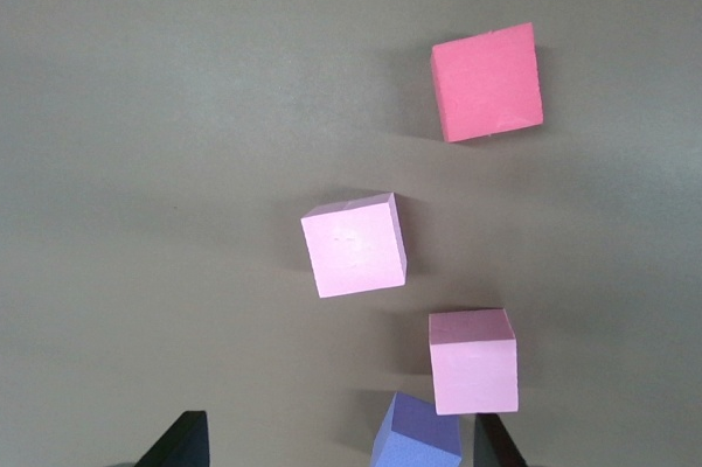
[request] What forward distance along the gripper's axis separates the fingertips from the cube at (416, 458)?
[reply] To be level with the cube at (416, 458), the gripper must still advance 7 in.
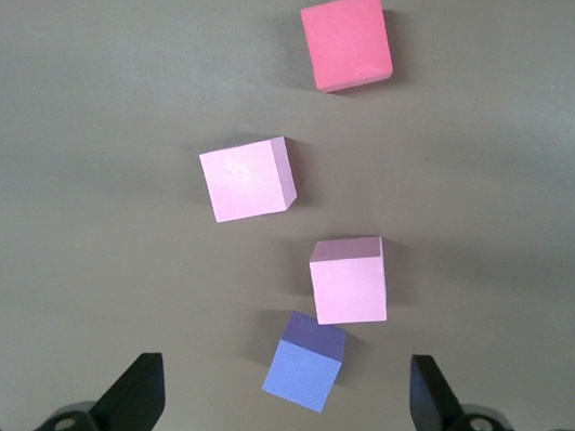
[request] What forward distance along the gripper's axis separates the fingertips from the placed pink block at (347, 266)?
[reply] To be level with the placed pink block at (347, 266), the gripper must still advance 8 in.
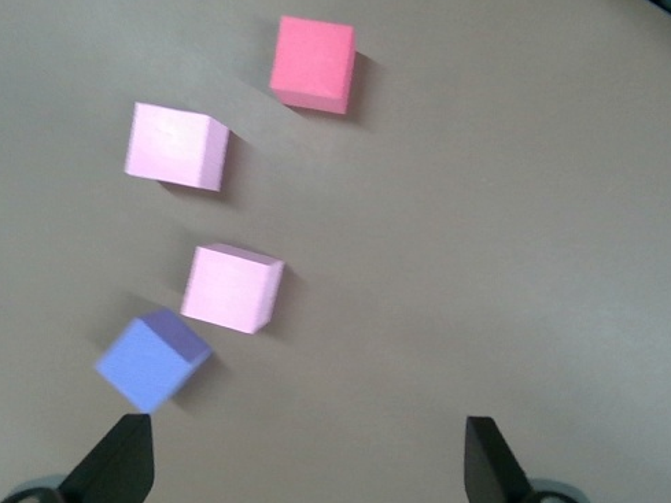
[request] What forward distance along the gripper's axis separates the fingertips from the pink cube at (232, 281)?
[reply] To be level with the pink cube at (232, 281), the gripper must still advance 11 in.
